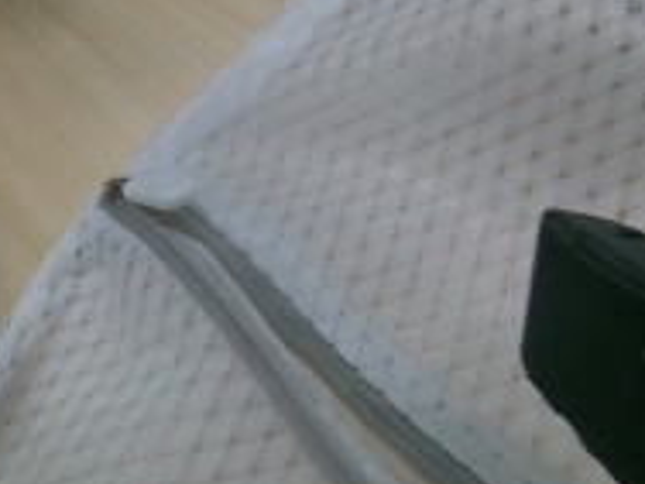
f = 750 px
[INFO] zipper position in the image: (320, 375)
[INFO] the spot at (324, 84) depth (from camera) (centimeters): 17.6
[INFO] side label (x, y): No side label in view.
[INFO] the spot at (138, 97) compared to the spot at (317, 369), nearer: spot at (317, 369)
